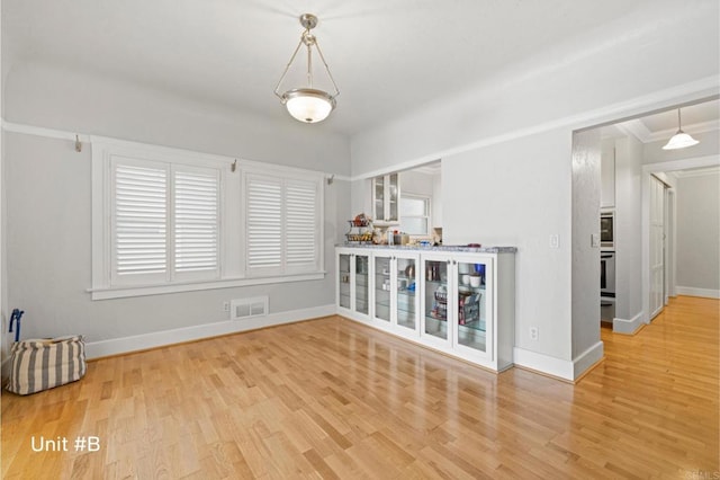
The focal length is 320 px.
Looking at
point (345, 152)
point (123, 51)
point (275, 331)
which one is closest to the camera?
point (123, 51)

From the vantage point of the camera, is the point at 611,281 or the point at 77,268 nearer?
the point at 77,268

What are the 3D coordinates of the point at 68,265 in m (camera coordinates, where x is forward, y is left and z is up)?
(3.13, 2.87, -0.25)

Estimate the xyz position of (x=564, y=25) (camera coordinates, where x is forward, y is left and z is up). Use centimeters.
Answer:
(237, -152, 159)

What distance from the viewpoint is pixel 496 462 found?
1.74 meters

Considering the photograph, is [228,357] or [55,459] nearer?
[55,459]

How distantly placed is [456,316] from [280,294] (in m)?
2.45

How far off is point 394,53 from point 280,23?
3.24 ft

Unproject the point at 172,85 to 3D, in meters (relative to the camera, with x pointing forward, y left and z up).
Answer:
(3.37, 1.98, 1.64)

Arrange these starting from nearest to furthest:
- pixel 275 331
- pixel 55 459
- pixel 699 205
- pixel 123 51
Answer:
1. pixel 55 459
2. pixel 123 51
3. pixel 275 331
4. pixel 699 205

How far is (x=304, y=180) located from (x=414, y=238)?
2827 mm

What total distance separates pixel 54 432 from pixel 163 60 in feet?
9.82

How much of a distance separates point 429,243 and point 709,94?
2533 mm

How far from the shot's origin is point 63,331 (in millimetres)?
3113

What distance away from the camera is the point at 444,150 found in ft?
12.5

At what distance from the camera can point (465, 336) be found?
10.5 feet

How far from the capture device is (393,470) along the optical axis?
5.51 ft

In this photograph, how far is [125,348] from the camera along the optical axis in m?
3.38

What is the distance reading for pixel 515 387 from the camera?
2.64m

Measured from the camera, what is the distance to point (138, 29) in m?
2.48

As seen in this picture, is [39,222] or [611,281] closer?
[39,222]

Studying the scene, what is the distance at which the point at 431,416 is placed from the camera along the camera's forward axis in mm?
2186

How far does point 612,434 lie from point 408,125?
3689 mm
